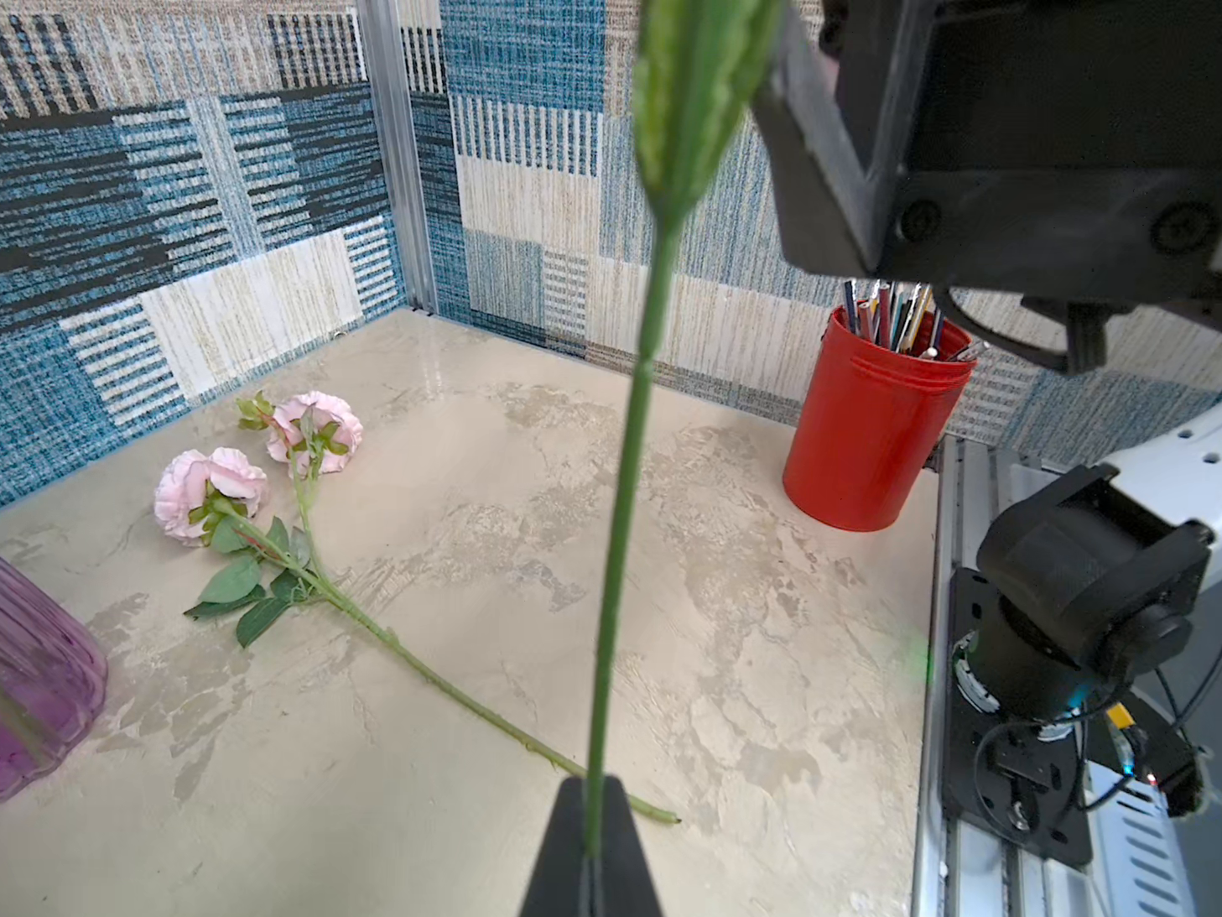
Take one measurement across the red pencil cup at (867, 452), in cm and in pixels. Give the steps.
True size ≈ 15.1 cm
Endpoints: (844, 530), (898, 354)
Size in the image = √((898 - 844)² + (530 - 354)²) = 184 px
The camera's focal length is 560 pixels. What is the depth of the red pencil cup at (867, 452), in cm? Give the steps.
Depth = focal length · true size / size in the image = 560 · 15.1 / 184 = 46.0 cm
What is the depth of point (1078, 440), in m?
0.564
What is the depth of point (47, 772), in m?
0.319
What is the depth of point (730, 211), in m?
0.597
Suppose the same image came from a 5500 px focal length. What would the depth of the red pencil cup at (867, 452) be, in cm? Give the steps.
Depth = focal length · true size / size in the image = 5500 · 15.1 / 184 = 451.4 cm
